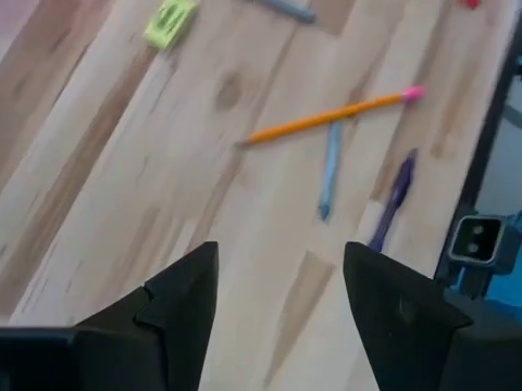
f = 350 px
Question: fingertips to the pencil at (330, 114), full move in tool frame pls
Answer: right: 5.5 centimetres, up: 1.9 centimetres and forward: 22.1 centimetres

